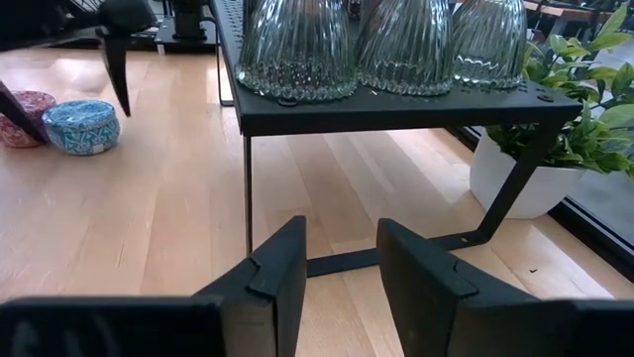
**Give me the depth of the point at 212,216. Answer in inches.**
Maybe 11.0in.

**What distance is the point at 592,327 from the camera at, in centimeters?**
The depth is 3.4cm.

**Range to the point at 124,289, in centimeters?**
Close to 21.5cm.

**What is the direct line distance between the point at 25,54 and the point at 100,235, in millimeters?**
roughly 504mm

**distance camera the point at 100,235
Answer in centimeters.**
24.9cm or so.

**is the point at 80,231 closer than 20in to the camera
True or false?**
true

